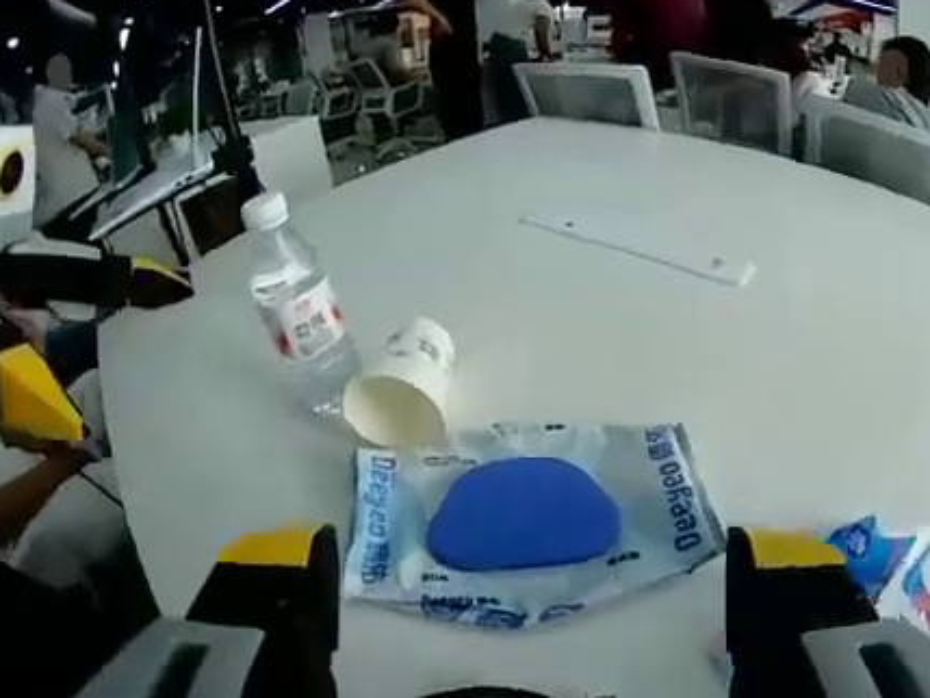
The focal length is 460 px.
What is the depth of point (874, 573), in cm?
17.6
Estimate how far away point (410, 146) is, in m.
3.605
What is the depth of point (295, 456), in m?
0.325
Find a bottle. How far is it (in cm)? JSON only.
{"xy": [293, 295], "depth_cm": 28.6}
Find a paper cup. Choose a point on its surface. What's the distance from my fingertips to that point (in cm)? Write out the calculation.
Where the fingertips would meet: pixel (558, 513), depth ≈ 12.8 cm
Paper cup: pixel (393, 399), depth ≈ 30.7 cm
Ahead = object depth - fingertip depth = 30.7 - 12.8 = 17.9 cm
Right of the fingertips ≈ -10.0 cm
Down from the fingertips ≈ -0.5 cm
Total distance = √(ahead² + right² + down²) = √(17.9² + (-10.0)² + (-0.5)²) = 20.5 cm
